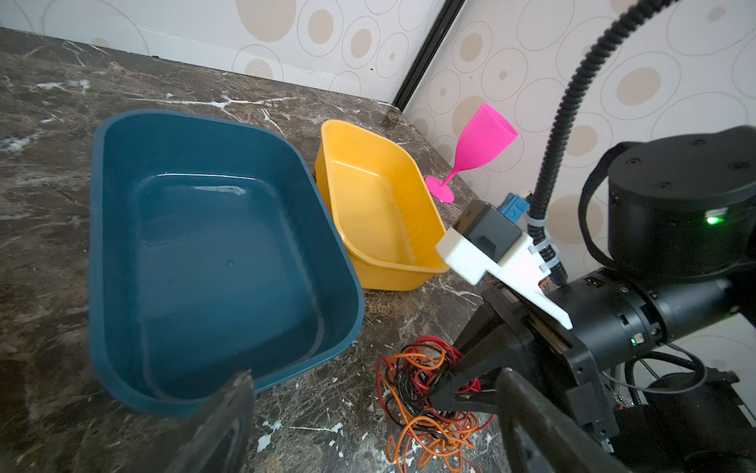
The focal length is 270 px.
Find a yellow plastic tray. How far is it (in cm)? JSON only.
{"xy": [379, 202], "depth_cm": 42.2}
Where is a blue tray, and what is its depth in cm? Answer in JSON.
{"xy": [224, 286], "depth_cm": 23.4}
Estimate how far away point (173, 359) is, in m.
0.187
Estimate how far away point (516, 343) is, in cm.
17.1
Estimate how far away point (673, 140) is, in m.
0.155
